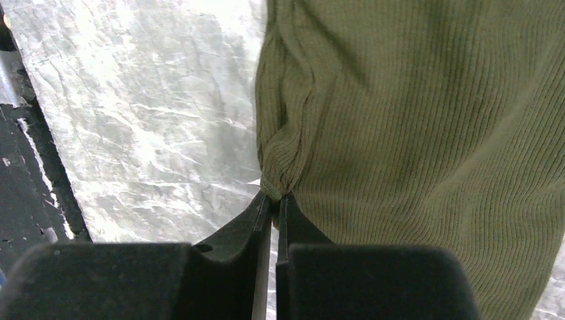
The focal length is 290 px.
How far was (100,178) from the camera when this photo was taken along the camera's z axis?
0.516 ft

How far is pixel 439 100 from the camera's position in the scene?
0.408ft

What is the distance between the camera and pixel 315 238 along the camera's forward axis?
83 mm

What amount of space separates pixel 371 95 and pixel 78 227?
184 millimetres

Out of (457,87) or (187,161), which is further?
(187,161)

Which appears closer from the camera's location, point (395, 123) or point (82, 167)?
point (395, 123)

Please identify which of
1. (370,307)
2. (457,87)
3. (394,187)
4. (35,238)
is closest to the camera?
(370,307)

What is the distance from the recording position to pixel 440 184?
5.46 inches

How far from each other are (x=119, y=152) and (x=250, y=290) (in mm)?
124

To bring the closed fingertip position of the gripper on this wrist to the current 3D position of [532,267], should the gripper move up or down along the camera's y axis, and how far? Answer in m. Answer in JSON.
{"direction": "down", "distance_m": 0.042}

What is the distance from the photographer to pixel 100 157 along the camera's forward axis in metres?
0.15

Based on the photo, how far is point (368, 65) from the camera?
124mm

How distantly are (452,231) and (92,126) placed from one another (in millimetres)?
194

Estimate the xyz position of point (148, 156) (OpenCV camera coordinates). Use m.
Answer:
(-0.072, -0.001, 0.149)

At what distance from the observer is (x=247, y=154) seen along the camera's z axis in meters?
0.14

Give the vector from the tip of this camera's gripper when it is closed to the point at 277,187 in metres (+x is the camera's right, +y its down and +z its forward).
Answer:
(0.001, -0.005, -0.005)

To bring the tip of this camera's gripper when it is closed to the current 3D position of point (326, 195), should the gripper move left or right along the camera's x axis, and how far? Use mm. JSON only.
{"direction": "right", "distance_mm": 26}

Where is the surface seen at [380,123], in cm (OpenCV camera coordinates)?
(4.3, -1.7, 13.4)

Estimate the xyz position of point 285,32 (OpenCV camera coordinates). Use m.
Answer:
(-0.001, -0.052, 0.120)

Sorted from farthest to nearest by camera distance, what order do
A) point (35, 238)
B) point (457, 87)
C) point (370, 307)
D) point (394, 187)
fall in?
point (35, 238)
point (394, 187)
point (457, 87)
point (370, 307)

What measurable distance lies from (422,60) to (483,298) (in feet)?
0.47

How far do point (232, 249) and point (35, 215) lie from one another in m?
0.17

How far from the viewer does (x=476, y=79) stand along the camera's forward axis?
0.12 m

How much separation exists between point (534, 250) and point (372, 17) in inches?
5.94

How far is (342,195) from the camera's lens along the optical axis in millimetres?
151

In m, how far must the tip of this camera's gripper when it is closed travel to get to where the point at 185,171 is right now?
0.05

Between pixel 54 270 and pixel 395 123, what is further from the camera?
pixel 395 123
